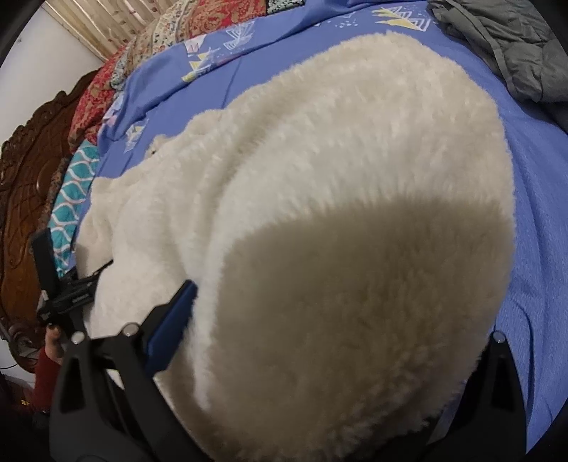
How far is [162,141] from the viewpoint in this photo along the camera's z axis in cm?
24.0

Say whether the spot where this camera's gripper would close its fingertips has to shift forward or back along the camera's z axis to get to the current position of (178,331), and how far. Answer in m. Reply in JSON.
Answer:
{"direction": "back", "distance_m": 0.050}

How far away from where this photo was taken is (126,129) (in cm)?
52.1

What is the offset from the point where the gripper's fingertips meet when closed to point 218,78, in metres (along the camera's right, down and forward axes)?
(-0.124, -0.302, 0.186)

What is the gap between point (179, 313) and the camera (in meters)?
0.083

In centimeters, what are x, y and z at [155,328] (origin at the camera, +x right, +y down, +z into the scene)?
(-5.1, 3.9, 6.7)

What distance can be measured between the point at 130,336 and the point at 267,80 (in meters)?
0.278

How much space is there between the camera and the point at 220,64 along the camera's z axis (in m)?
0.342

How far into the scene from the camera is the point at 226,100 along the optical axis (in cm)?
25.4

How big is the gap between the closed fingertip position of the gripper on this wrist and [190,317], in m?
0.062

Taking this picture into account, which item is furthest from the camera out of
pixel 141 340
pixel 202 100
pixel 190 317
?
pixel 202 100

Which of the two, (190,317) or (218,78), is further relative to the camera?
(218,78)

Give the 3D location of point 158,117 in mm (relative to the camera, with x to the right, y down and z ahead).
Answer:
(-284, -238, 378)

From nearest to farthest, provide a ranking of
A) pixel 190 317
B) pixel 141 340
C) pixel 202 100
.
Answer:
pixel 141 340 → pixel 190 317 → pixel 202 100

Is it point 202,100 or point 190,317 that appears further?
point 202,100

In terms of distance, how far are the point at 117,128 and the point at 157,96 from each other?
0.305 m

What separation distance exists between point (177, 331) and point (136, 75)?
812 millimetres

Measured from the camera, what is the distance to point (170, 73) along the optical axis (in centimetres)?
40.6

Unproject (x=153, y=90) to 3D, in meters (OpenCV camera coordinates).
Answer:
(-0.373, -0.378, 0.437)

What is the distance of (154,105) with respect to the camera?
17.15 inches

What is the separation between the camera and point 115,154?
50.1 centimetres

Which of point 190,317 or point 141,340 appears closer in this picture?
point 141,340

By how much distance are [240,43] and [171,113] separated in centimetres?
20.7

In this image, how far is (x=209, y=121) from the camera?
0.179 meters

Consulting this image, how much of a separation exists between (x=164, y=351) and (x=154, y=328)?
1.0cm

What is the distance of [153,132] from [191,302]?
406mm
